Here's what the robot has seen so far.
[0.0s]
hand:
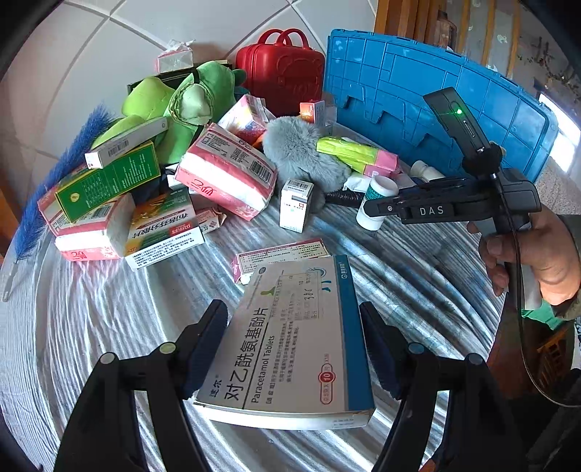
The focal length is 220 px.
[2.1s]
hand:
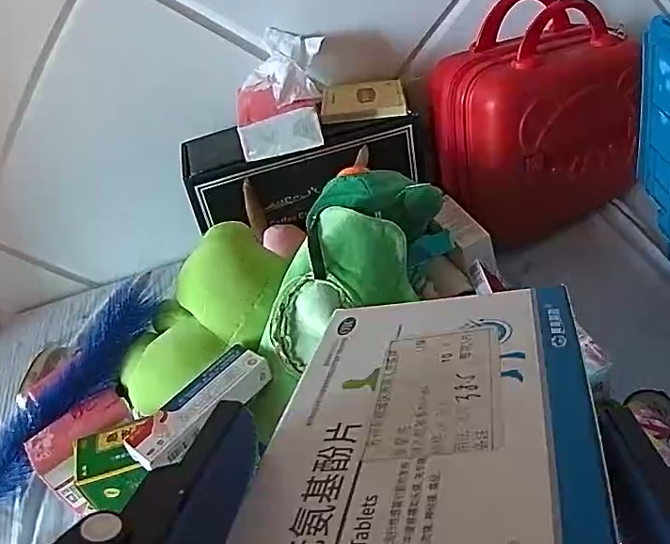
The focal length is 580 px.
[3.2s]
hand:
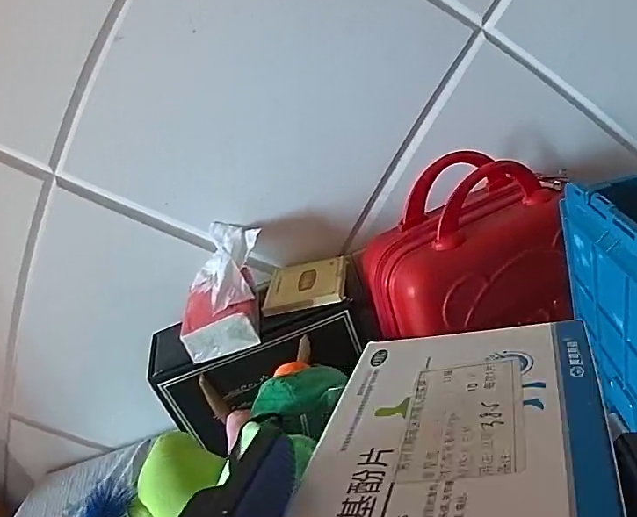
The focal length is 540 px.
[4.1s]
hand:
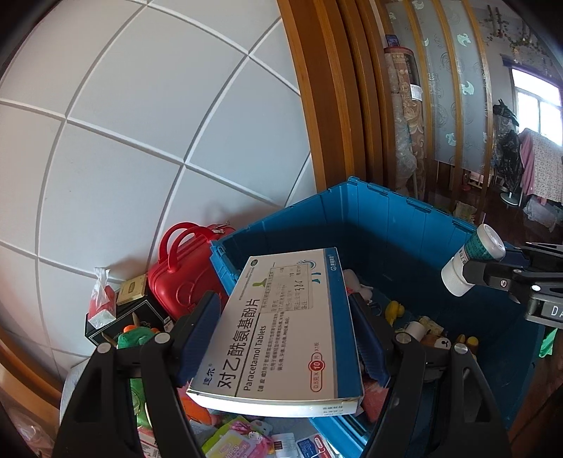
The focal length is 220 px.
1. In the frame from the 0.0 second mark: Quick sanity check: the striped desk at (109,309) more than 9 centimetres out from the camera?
yes
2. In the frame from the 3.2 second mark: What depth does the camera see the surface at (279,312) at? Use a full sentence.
The distance between the lens and the surface at (279,312) is 66.6 centimetres.
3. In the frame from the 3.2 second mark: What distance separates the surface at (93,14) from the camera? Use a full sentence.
From where the picture was taken, the surface at (93,14) is about 58.5 centimetres away.
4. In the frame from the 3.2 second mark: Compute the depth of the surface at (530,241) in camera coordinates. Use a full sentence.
Along the camera's viewing axis, the surface at (530,241) is 58.8 centimetres out.
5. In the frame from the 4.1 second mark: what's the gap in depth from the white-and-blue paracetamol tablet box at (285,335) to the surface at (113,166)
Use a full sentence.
From the camera, the surface at (113,166) is more distant than the white-and-blue paracetamol tablet box at (285,335) by 34.8 centimetres.
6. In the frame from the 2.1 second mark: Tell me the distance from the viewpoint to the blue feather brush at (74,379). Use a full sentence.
The distance from the camera to the blue feather brush at (74,379) is 51.6 centimetres.
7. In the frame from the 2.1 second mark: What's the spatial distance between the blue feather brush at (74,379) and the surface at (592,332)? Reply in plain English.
Straight-line distance, the blue feather brush at (74,379) to the surface at (592,332): 53.5 centimetres.
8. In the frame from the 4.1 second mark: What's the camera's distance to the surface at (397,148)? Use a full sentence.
Seen from the camera, the surface at (397,148) lies at a depth of 92.5 centimetres.
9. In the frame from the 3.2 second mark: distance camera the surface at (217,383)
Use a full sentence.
Seen from the camera, the surface at (217,383) lies at a depth of 65.8 centimetres.
